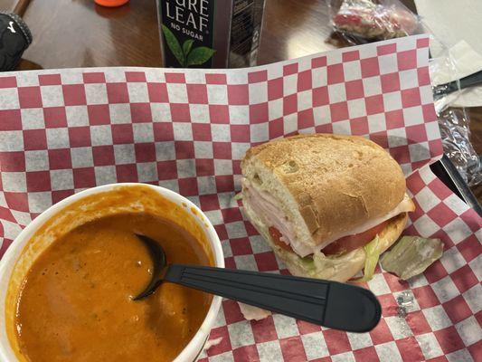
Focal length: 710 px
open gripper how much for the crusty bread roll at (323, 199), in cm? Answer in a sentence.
From the image, the width of the crusty bread roll at (323, 199) is estimated at 8.4 cm.

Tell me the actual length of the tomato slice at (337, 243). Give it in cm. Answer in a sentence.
Based on the photo, the length of the tomato slice at (337, 243) is estimated at 6.6 cm.

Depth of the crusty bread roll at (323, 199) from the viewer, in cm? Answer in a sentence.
The camera sees the crusty bread roll at (323, 199) at a depth of 40.5 cm.

